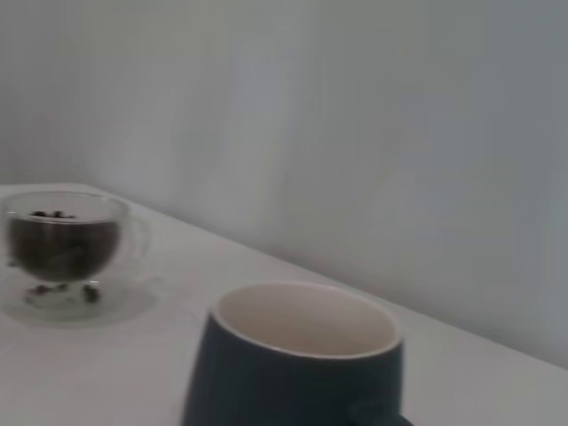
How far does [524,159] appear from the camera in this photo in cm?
42.1

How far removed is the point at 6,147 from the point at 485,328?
86.6 cm

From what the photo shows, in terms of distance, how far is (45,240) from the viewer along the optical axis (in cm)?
35.6

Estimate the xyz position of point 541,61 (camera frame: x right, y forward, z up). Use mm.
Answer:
(186, 402, 113)

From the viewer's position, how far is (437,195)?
470 mm

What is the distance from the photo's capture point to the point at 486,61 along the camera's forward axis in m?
0.426

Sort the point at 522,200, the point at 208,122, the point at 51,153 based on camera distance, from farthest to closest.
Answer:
the point at 51,153 > the point at 208,122 > the point at 522,200

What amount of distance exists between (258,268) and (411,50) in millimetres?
254

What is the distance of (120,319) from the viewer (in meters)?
0.396

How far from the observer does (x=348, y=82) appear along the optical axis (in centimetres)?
50.7

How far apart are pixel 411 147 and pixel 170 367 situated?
27.8 centimetres

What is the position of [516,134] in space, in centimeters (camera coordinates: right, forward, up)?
(17.6, 42.2, 6.2)

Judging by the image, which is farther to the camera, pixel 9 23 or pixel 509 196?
pixel 9 23

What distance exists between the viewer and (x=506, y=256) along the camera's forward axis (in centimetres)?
44.3

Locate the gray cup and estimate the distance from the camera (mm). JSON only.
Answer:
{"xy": [293, 377], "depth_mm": 228}

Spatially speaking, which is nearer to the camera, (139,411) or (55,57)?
(139,411)

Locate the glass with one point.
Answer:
[65,267]

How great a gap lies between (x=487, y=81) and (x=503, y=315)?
0.632 feet

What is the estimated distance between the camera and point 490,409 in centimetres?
33.5
